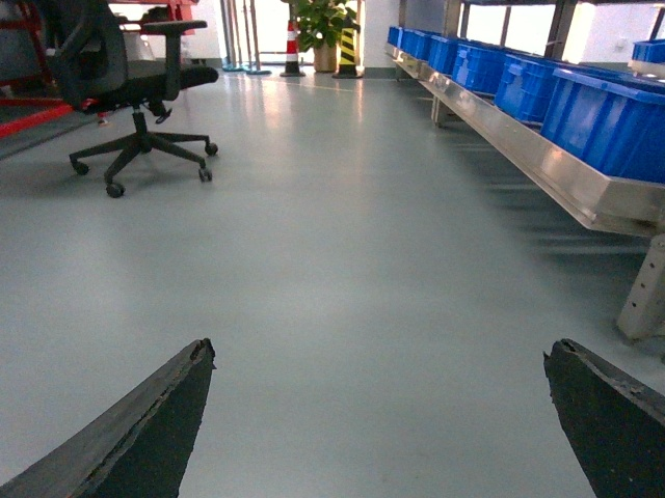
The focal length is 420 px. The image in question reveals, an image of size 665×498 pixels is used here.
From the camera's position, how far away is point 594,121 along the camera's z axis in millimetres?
863

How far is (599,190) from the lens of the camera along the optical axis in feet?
2.600

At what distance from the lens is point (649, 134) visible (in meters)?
0.775

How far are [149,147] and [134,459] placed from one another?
197.6cm

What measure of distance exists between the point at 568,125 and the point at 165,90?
141.4cm

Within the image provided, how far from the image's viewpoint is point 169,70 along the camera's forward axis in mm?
1568

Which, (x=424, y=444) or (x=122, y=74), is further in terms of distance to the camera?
(x=122, y=74)

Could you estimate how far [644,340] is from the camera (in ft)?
3.072

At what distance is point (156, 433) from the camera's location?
0.255ft

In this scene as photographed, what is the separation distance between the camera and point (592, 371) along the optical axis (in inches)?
3.23

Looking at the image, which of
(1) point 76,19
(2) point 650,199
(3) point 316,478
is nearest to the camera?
(3) point 316,478

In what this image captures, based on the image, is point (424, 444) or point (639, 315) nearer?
point (424, 444)

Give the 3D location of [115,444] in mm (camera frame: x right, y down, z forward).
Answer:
(-37, 31, 67)

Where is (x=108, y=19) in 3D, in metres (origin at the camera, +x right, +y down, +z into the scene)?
(-0.796, -0.824, 1.411)

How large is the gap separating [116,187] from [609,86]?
1.609m

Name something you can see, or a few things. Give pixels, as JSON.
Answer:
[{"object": "striped post", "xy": [348, 47]}]

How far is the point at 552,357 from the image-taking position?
0.321 ft

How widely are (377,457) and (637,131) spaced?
768mm
